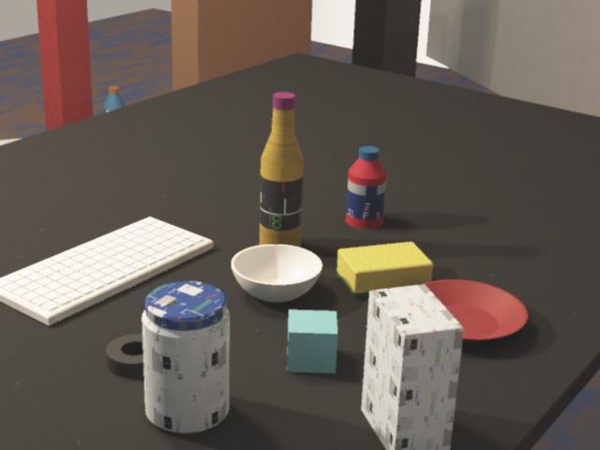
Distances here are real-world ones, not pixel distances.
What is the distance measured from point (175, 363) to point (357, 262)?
0.402 meters

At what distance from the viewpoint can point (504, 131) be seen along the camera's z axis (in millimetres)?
2002

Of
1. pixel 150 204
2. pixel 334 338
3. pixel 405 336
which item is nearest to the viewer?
pixel 405 336

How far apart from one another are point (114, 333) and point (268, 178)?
32.0cm

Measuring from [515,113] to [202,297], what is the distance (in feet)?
4.109

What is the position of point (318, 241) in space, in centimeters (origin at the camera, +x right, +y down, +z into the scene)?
(2.7, 2.4, 149.8)

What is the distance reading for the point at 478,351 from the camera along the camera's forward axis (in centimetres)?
122.3

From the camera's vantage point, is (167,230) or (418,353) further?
(167,230)

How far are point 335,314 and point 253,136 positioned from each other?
2.620ft

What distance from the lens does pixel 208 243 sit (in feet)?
4.755

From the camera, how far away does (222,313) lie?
1019 millimetres

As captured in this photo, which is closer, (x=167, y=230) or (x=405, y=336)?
(x=405, y=336)

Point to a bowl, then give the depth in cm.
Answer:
(276, 270), 137.6 cm

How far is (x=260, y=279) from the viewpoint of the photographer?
1363 millimetres

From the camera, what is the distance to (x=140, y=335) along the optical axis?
1.194 metres

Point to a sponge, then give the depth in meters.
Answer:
(382, 267), 1.334 meters

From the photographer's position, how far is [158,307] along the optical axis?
39.82 inches

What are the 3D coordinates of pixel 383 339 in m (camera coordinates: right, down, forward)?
(0.085, 0.116, 1.012)

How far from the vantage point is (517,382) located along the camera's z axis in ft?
3.815
